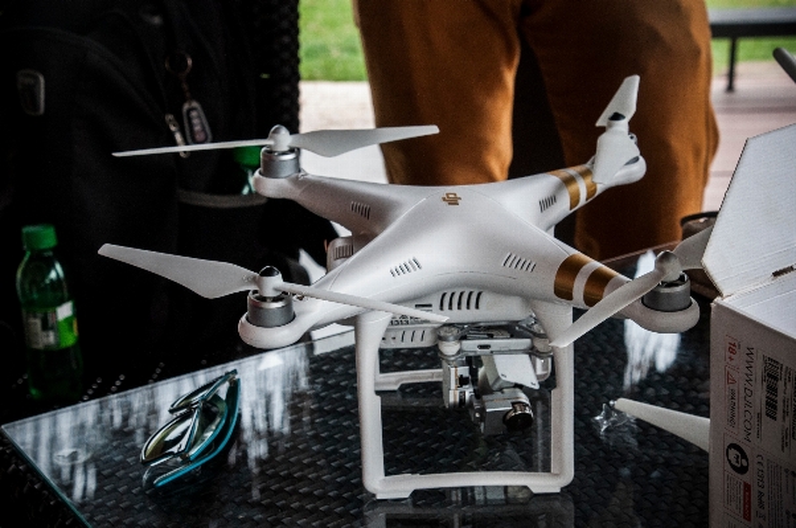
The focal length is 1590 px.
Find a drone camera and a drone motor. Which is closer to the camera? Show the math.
Drone camera: at (484, 375), depth ≈ 126.6 cm
Drone motor: at (269, 302), depth ≈ 109.7 cm
Depths: 109.7 < 126.6
Closer: drone motor
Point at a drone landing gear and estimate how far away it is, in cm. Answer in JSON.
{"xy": [455, 479], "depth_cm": 121.6}
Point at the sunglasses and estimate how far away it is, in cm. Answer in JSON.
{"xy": [193, 430], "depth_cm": 125.7}
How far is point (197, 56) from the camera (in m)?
1.79
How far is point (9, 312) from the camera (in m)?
1.77
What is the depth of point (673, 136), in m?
1.77
